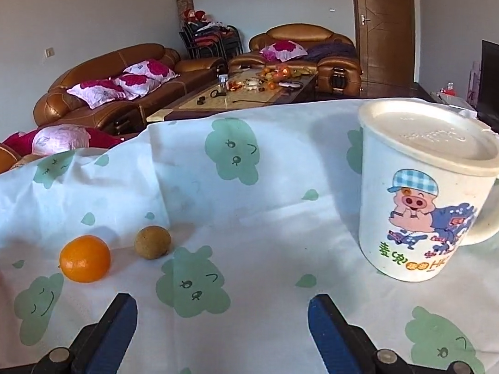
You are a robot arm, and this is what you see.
The small brown fruit measures 1 inch across.
The direct distance between the small brown fruit near [152, 242] and the lidded white cartoon mug near [426, 191] works out to 7 inches.
The small brown fruit lies at roughly 8 inches from the camera.
